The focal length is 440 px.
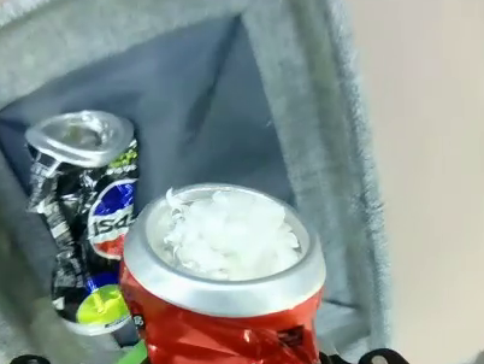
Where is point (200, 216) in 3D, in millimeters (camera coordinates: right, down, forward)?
(-10, 8, 103)

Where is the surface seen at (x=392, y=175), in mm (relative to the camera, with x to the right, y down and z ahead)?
(104, -5, 291)

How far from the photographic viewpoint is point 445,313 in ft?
1.17

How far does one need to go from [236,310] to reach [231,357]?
13 mm

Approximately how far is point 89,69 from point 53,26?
0.106 ft

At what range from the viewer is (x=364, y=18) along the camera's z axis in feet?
0.81

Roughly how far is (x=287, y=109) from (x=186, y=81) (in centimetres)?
5.9

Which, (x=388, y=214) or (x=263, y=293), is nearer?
(x=263, y=293)

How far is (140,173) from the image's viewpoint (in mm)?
257

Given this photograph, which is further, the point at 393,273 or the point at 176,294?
the point at 393,273

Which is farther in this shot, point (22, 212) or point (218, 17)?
point (22, 212)

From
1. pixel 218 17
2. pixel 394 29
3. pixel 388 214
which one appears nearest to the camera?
pixel 218 17

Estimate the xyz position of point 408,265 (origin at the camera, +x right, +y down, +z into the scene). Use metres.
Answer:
(0.133, 0.065, 0.325)

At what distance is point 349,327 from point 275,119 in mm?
160

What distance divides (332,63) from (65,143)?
0.13 meters

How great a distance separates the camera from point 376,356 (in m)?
0.11

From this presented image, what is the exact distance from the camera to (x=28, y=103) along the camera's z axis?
230mm

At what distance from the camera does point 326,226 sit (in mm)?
286

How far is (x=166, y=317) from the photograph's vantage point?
0.09 metres

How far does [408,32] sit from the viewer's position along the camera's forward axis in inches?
9.90

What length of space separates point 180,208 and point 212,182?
161 mm

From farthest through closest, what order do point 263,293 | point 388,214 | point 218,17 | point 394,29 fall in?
1. point 388,214
2. point 394,29
3. point 218,17
4. point 263,293

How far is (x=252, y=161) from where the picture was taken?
0.861 ft
